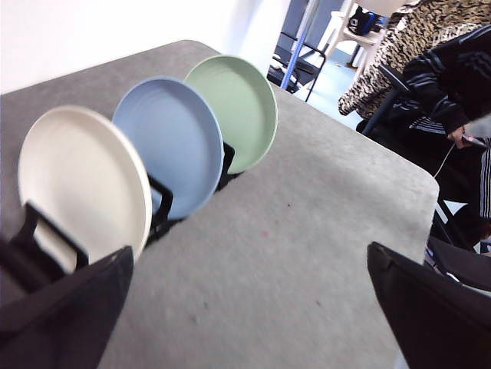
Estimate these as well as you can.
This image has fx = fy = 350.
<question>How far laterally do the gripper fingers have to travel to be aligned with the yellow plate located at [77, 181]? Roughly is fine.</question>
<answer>0.23 meters left</answer>
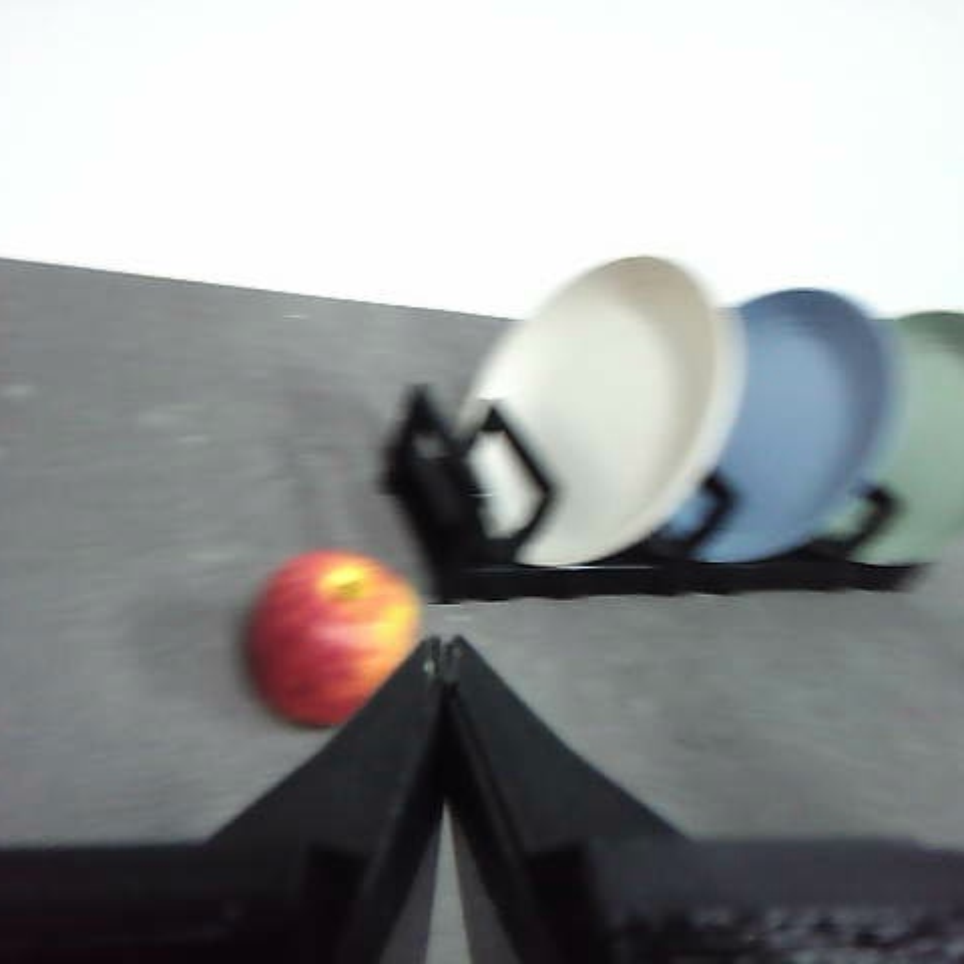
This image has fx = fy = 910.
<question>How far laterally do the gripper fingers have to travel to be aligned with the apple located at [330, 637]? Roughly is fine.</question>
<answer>0.05 meters left</answer>
